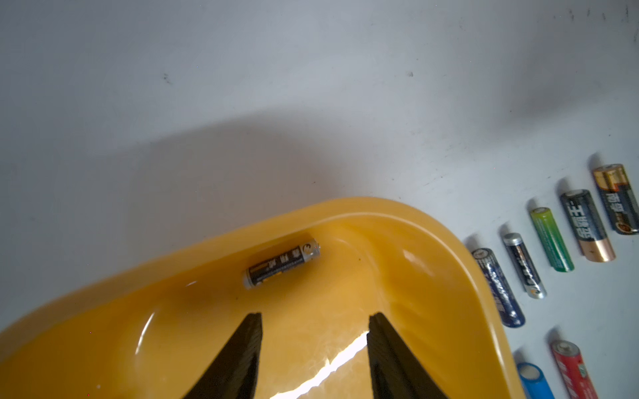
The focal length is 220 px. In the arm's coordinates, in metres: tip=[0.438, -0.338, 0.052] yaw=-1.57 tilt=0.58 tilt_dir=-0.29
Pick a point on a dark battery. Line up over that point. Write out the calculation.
Dark battery: at (511, 313)
Going straight down, the gripper lands at: (306, 295)
Error right in the image ≈ 0.133 m
Error up in the image ≈ -0.017 m
Image right, in the arm's axes = (cos(yaw), sin(yaw)) = (cos(-1.57), sin(-1.57)) = (0.001, -1.000)
Image up, in the arm's axes = (-sin(yaw), cos(yaw)) = (1.000, 0.001)
Move = error right * image right + error up * image up = 0.133 * (0.001, -1.000) + (-0.017) * (1.000, 0.001) = (-0.017, -0.133) m
Goal = tip + move = (0.438, -0.338) + (-0.017, -0.133) = (0.421, -0.471) m
Length of the move = sqrt((-0.017)^2 + (-0.133)^2) = 0.134 m
Lined up already (within 0.02 m)? 0.134 >= 0.02, so no
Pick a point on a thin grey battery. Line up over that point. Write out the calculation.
Thin grey battery: at (520, 256)
Going straight down, the gripper lands at: (306, 295)
Error right in the image ≈ 0.144 m
Error up in the image ≈ 0.017 m
Image right, in the arm's axes = (cos(yaw), sin(yaw)) = (cos(-1.57), sin(-1.57)) = (0.001, -1.000)
Image up, in the arm's axes = (-sin(yaw), cos(yaw)) = (1.000, 0.001)
Move = error right * image right + error up * image up = 0.144 * (0.001, -1.000) + 0.017 * (1.000, 0.001) = (0.017, -0.144) m
Goal = tip + move = (0.438, -0.338) + (0.017, -0.144) = (0.455, -0.482) m
Length of the move = sqrt(0.017^2 + (-0.144)^2) = 0.145 m
Lined up already (within 0.02 m)? 0.145 >= 0.02, so no
